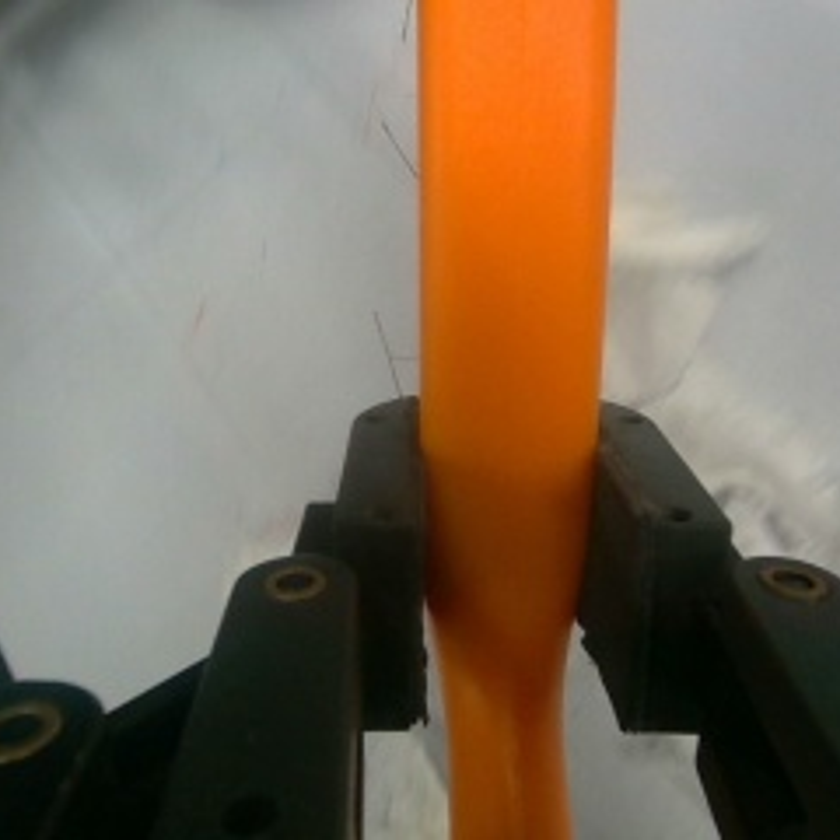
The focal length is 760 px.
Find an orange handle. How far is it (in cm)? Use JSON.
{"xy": [516, 54], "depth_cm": 8.0}
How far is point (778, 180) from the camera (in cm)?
20.2
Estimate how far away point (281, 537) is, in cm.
22.5
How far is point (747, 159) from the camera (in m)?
0.20
